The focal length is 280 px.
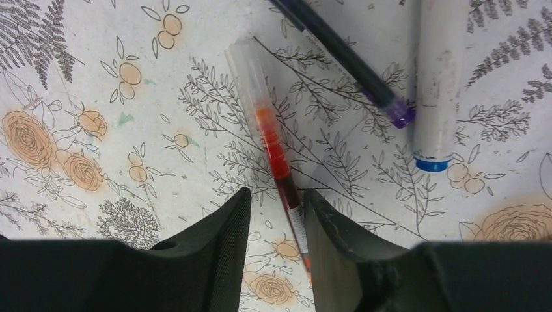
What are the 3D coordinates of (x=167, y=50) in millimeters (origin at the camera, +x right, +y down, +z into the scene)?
(-54, -53, 137)

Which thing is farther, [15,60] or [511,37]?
[15,60]

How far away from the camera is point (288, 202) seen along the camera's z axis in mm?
148

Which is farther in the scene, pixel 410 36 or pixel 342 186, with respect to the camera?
pixel 342 186

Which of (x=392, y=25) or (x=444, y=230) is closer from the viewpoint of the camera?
(x=392, y=25)

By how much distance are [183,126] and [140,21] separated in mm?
54

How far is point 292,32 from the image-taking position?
0.397 feet

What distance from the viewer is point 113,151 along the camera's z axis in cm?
17.0

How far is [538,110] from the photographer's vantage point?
0.369ft

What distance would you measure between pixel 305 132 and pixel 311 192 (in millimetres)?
29

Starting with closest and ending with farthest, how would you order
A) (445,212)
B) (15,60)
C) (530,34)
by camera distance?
(530,34) < (445,212) < (15,60)

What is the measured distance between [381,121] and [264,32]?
0.066m

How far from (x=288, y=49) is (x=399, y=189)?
0.086 m

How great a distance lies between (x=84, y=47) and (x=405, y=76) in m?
0.160

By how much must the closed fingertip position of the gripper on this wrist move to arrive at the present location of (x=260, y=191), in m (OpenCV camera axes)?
(-0.009, 0.000, 0.009)

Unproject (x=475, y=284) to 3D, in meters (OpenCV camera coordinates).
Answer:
(0.022, 0.014, 0.031)

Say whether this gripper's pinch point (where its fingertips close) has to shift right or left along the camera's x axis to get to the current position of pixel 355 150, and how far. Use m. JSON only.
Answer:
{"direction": "right", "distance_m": 0.038}

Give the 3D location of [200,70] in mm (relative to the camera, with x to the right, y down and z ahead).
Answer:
(-38, -43, 137)

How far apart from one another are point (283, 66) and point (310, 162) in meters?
0.049

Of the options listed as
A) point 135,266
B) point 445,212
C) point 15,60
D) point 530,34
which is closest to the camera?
point 135,266

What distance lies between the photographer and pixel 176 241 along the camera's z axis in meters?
0.079

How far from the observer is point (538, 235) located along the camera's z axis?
133mm

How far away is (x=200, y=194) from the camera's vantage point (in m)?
0.169

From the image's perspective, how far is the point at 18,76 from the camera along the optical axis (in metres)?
0.163

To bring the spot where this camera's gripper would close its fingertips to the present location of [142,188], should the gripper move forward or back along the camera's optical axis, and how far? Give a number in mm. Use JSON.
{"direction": "forward", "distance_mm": 28}

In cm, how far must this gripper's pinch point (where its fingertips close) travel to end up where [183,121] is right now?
6.3

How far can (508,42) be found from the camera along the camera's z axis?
106 mm
